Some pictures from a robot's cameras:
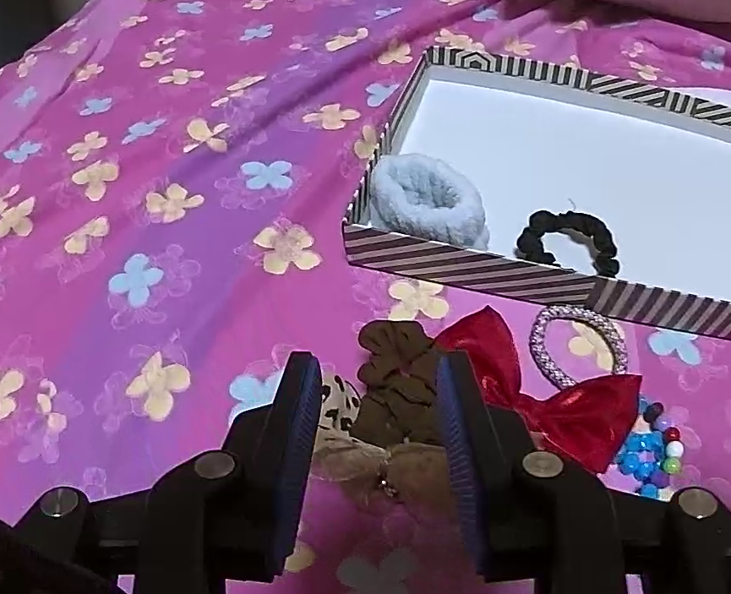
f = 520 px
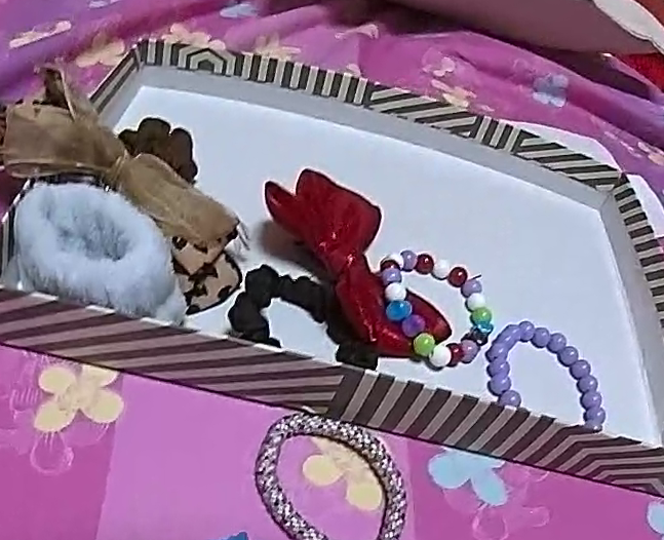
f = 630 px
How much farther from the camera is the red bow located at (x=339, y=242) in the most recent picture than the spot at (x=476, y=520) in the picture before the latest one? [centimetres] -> 21.5
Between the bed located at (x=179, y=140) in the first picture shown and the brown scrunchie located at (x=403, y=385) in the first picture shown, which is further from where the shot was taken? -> bed
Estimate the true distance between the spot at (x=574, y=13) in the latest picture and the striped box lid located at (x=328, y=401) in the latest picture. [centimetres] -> 48.8
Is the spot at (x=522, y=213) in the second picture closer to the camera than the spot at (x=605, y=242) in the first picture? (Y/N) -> N
